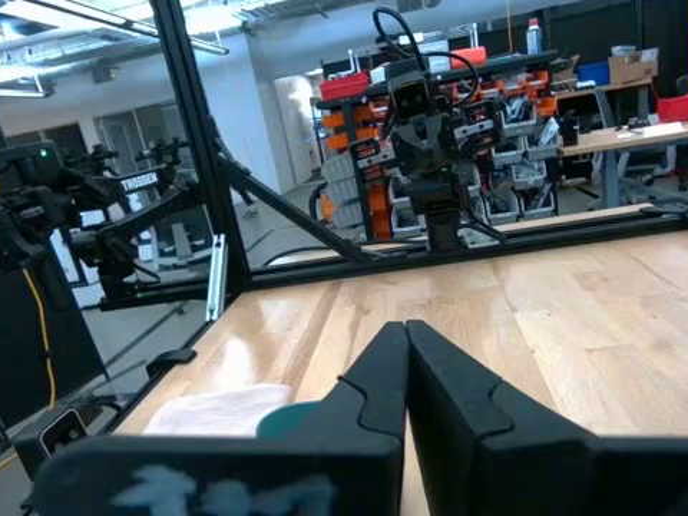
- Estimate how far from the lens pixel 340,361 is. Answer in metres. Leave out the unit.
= 0.52
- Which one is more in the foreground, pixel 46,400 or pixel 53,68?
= pixel 46,400
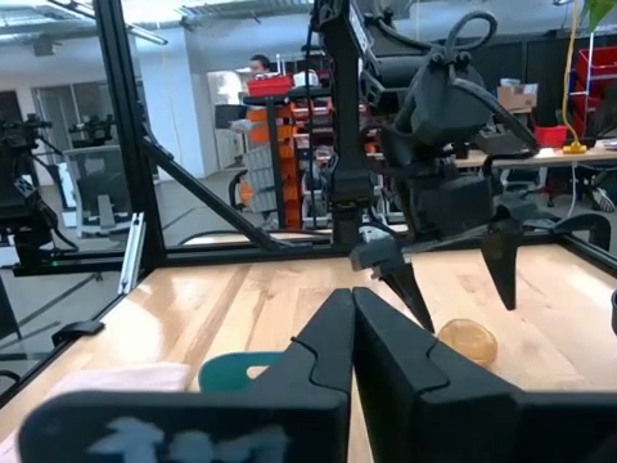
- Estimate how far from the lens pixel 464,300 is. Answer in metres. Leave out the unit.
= 0.55
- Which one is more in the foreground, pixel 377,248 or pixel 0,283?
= pixel 377,248
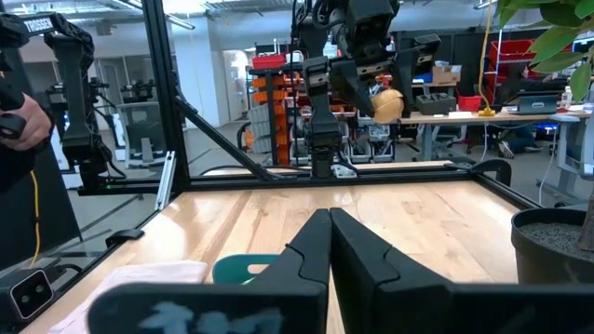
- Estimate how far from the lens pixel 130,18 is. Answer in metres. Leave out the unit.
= 4.38
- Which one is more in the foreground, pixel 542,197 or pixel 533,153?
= pixel 542,197
